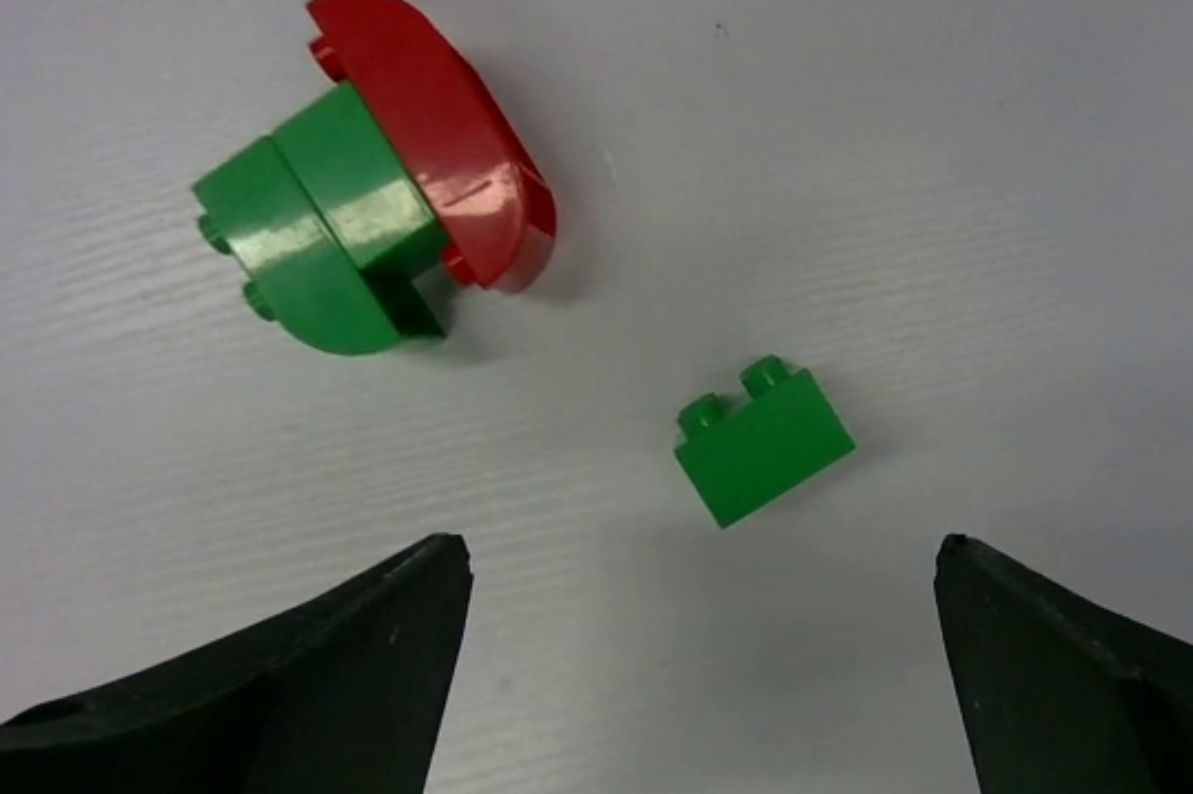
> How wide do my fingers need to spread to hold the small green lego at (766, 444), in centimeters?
2.0cm
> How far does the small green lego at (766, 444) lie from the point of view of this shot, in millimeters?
172mm
